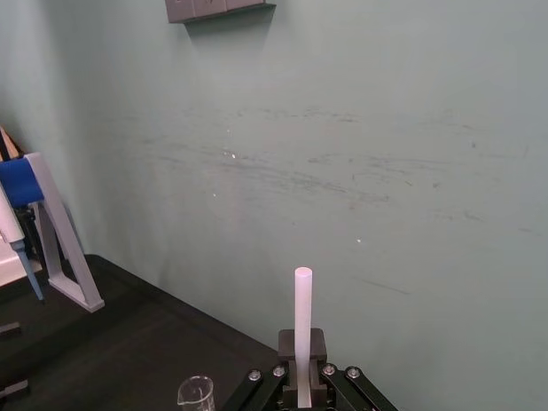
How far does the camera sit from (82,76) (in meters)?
1.115

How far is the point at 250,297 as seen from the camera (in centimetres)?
95.8

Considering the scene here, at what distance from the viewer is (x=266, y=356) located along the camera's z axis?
1.643ft

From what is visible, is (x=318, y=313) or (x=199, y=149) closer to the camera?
(x=318, y=313)

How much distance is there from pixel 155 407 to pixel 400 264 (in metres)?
0.461

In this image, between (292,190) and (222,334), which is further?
(292,190)

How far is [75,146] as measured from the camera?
1.310 m

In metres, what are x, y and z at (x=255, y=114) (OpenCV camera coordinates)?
(-0.038, -0.190, 0.739)

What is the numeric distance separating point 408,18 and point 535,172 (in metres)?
0.283

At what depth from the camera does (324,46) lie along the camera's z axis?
0.599m

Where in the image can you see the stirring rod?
(301, 325)

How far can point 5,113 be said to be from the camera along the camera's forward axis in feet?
5.373

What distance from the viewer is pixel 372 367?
2.510ft

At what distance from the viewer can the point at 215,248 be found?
3.213 feet

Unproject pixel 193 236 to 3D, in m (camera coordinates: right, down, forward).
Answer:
(-0.235, 0.092, 1.028)

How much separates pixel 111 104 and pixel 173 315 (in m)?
0.754

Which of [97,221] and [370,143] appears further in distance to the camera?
[97,221]

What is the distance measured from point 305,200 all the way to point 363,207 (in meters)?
0.129
